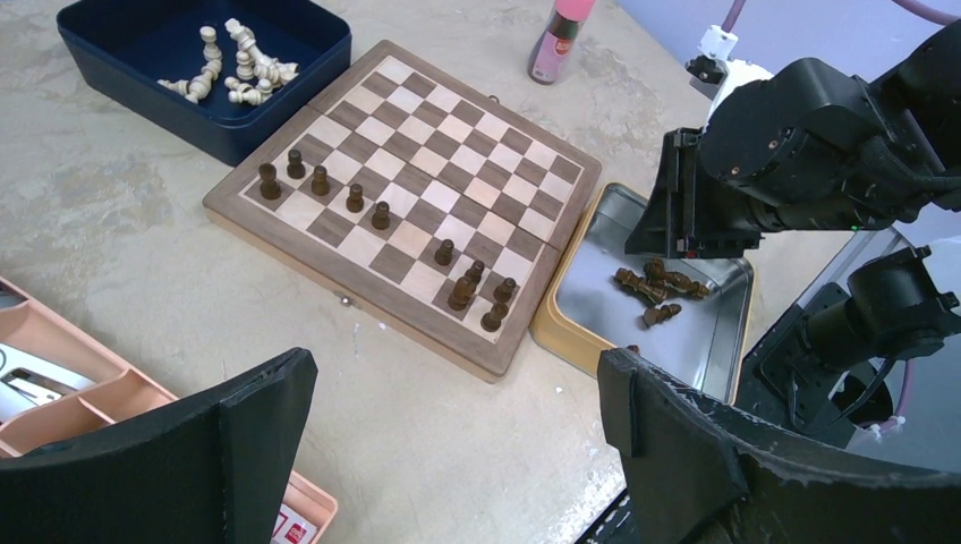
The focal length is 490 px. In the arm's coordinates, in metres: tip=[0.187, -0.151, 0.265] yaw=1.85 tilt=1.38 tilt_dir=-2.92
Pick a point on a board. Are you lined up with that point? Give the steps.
Board: at (482, 181)
Going straight down, the gripper lands at: (383, 481)
Gap right in the picture ≈ 0.065 m
Gap up in the picture ≈ 0.277 m
Picture right, in the arm's axes = (cos(yaw), sin(yaw)) = (cos(1.85), sin(1.85)) = (-0.276, 0.961)
Picture up, in the arm's axes = (-sin(yaw), cos(yaw)) = (-0.961, -0.276)
Move = gap right × picture right + gap up × picture up = 0.065 × (-0.276, 0.961) + 0.277 × (-0.961, -0.276) = (-0.284, -0.014) m
Goal = tip + move = (0.187, -0.151) + (-0.284, -0.014) = (-0.097, -0.165) m
Distance to move = √((-0.284)² + (-0.014)²) = 0.284 m
Lined up (within 0.02 m)? 0.284 ≥ 0.02, so no
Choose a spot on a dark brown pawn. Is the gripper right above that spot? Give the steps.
Dark brown pawn: at (495, 316)
Going straight down, the gripper lands at: (383, 481)
Gap right in the picture ≈ 0.073 m
Gap up in the picture ≈ 0.121 m
Picture right, in the arm's axes = (cos(yaw), sin(yaw)) = (cos(1.85), sin(1.85)) = (-0.276, 0.961)
Picture up, in the arm's axes = (-sin(yaw), cos(yaw)) = (-0.961, -0.276)
Move = gap right × picture right + gap up × picture up = 0.073 × (-0.276, 0.961) + 0.121 × (-0.961, -0.276) = (-0.136, 0.037) m
Goal = tip + move = (0.187, -0.151) + (-0.136, 0.037) = (0.051, -0.114) m
Distance to move = √((-0.136)² + 0.037²) = 0.141 m
Lined up (within 0.02 m)? 0.141 ≥ 0.02, so no
